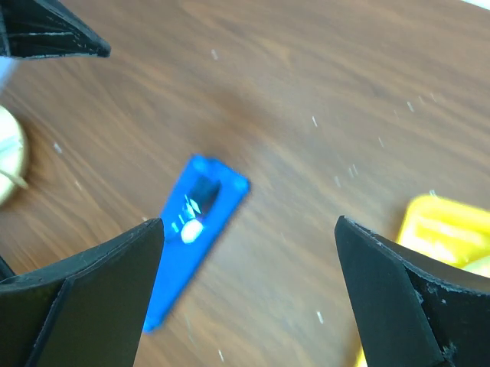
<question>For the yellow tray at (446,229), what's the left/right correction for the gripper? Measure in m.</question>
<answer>right 0.22 metres</answer>
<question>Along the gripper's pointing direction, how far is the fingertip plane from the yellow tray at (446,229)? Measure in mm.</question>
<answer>roughly 94 millimetres</answer>
